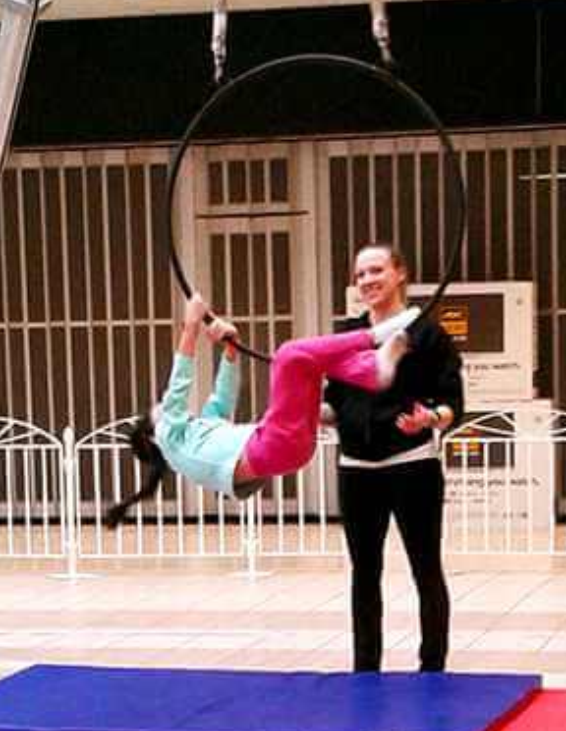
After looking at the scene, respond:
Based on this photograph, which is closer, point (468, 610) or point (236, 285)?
point (468, 610)

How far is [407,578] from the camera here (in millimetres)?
7878

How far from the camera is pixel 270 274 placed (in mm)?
9922

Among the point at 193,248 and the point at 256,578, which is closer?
the point at 256,578

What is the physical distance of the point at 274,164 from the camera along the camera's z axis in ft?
32.3

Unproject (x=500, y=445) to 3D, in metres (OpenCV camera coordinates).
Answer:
(1.23, 0.45, 9.35)

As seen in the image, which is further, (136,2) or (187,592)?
(136,2)

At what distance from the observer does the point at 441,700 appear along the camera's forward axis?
13.1 ft

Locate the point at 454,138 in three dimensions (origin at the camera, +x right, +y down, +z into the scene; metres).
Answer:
(1.02, -1.35, 9.67)

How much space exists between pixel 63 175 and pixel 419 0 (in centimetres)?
246

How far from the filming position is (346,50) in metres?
9.64

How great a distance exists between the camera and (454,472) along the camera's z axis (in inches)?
358

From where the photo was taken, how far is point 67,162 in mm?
10124

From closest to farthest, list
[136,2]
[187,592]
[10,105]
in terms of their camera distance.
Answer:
[10,105], [187,592], [136,2]

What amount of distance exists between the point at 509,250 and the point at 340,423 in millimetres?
5093

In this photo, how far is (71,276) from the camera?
1021cm

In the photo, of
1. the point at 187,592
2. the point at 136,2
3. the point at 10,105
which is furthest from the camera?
the point at 136,2

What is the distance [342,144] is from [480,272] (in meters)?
1.12

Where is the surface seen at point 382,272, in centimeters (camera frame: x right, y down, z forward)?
(29, -27, 480)

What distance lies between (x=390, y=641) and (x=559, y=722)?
2.41 meters

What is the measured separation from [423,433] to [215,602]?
278 cm

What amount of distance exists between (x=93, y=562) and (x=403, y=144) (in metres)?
3.07

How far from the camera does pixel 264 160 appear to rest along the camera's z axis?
32.2ft
